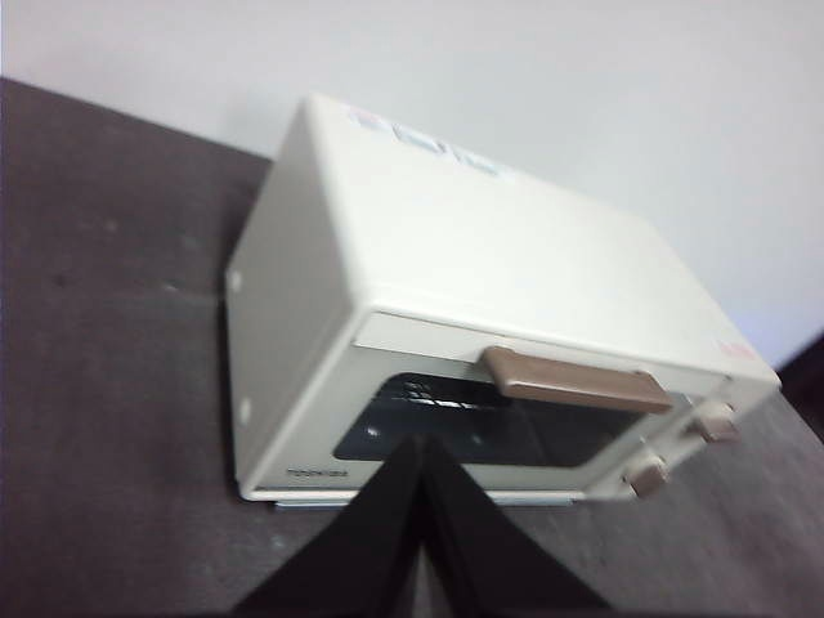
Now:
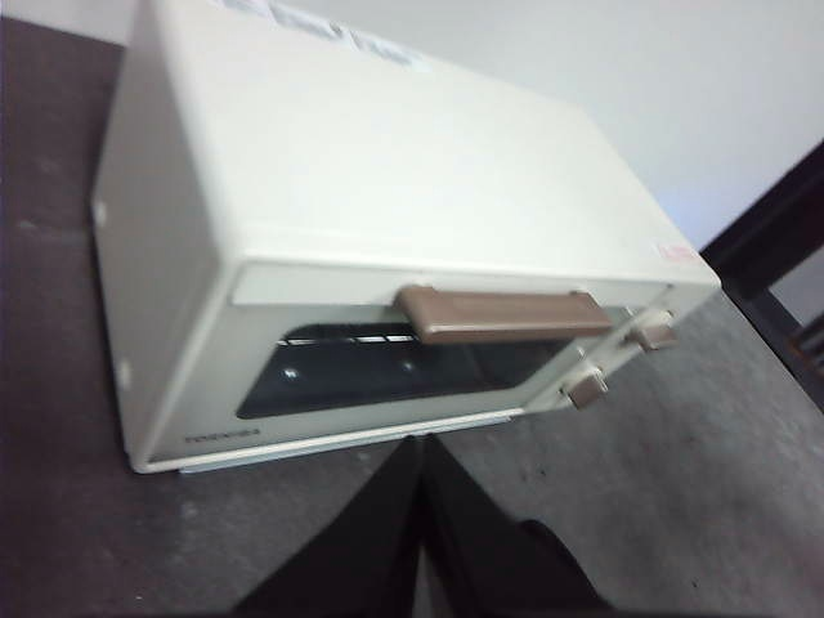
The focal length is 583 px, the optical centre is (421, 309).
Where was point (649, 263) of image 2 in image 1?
[708, 354]
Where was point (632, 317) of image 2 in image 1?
[693, 406]
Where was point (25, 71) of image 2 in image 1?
[177, 168]
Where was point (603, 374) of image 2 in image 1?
[665, 465]
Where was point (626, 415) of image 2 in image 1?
[689, 518]
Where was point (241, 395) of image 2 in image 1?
[340, 435]
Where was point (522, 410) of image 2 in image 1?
[583, 494]
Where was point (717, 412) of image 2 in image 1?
[787, 529]
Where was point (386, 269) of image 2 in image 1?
[477, 330]
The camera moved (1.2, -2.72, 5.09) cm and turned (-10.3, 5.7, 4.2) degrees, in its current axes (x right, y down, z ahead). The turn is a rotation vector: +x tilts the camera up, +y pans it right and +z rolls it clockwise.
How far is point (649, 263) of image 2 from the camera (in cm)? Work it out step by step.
In image 1: (708, 354)
Lens distortion: small
Corrected for the turn = (708, 354) rotated by (10.3, -5.7, -4.2) degrees = (639, 231)
Shift in y = 231 - 263 = -32 px
Pixels from centre = 231 - 309 = -78 px
Depth = (focal length * move down - pixels from centre * move ahead) / shift = (583 * (-2.72) - (-78) * 5.09) / (-32) = (-1585.76 - (-397.02)) / (-32) = -1188.74 / (-32) = 37.1 cm
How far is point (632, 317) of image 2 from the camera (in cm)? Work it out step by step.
In image 1: (693, 406)
Lens distortion: small
Corrected for the turn = (693, 406) rotated by (10.3, -5.7, -4.2) degrees = (625, 282)
Shift in y = 282 - 317 = -35 px
Pixels from centre = 282 - 309 = -27 px
Depth = (focal length * move down - pixels from centre * move ahead) / shift = (583 * (-2.72) - (-27) * 5.09) / (-35) = (-1585.76 - (-137.43)) / (-35) = -1448.33 / (-35) = 41.4 cm
